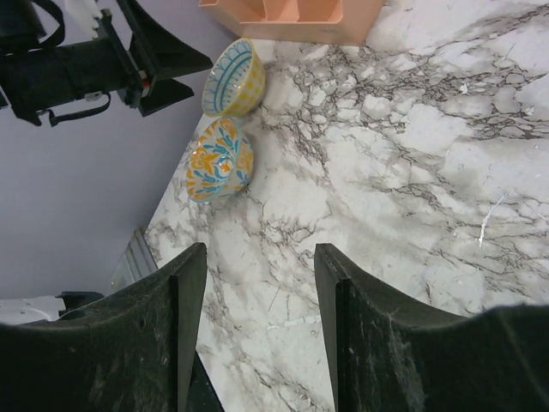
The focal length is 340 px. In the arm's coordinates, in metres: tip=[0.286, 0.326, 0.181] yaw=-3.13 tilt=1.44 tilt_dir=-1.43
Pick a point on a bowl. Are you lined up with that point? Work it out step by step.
Bowl: at (233, 63)
Spot straight below the gripper: (422, 304)
Error right in the picture: about -0.186 m
Error up in the picture: about 0.392 m
Picture right, in the arm's axes = (cos(yaw), sin(yaw)) = (cos(-3.13), sin(-3.13)) = (-1.000, -0.012)
Picture up, in the arm's axes = (-sin(yaw), cos(yaw)) = (0.012, -1.000)
Move = error right * picture right + error up * picture up = -0.186 * (-1.000, -0.012) + 0.392 * (0.012, -1.000) = (0.191, -0.390) m
Target = tip + move = (0.286, 0.326) + (0.191, -0.390) = (0.477, -0.064) m
Length of the move = sqrt(0.191^2 + (-0.390)^2) = 0.434 m
Lined up (within 0.02 m)? 0.434 >= 0.02, so no
